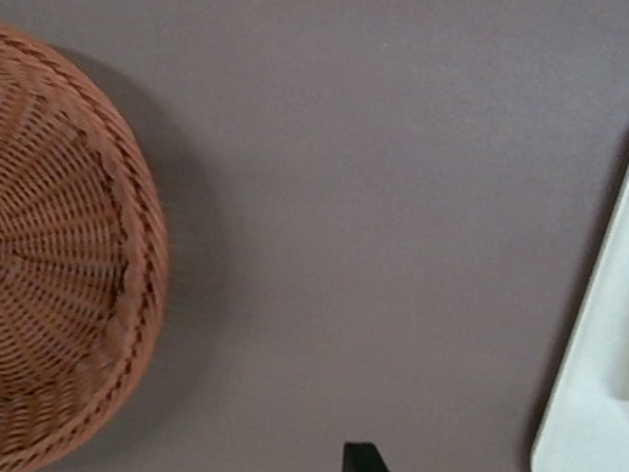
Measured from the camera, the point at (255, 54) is 41.7 cm away.
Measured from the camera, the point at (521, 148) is 42.3 cm away.
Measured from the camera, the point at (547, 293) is 43.8 cm away.
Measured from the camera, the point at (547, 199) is 42.7 cm away.
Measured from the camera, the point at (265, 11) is 41.2 cm away.
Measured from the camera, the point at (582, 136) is 42.0 cm away.
